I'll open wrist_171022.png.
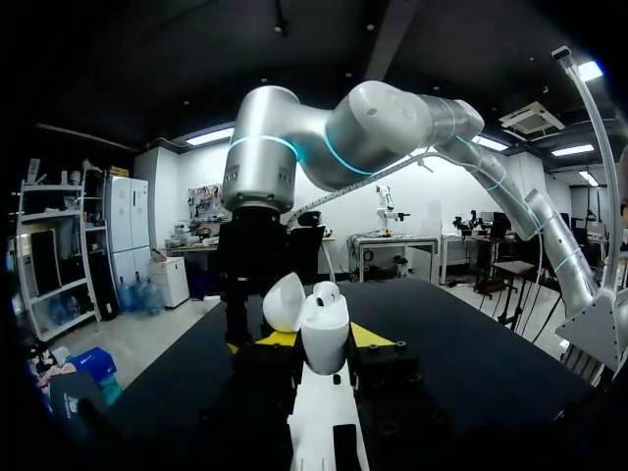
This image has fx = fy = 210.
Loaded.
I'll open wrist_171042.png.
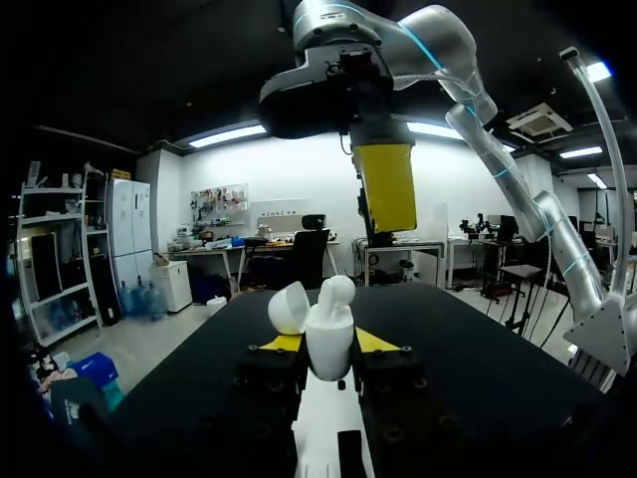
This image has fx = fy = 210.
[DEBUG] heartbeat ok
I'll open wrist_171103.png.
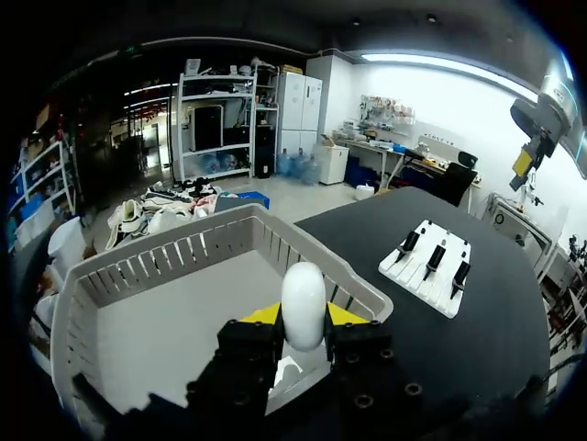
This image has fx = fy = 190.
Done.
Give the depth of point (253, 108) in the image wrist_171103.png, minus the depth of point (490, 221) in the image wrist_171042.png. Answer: -0.52 meters
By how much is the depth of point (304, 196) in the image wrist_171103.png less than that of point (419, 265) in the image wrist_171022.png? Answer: 0.60 meters
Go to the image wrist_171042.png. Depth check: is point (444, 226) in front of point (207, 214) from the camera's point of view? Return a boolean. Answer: true
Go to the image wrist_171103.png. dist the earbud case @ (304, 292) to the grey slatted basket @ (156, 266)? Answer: 0.25 meters
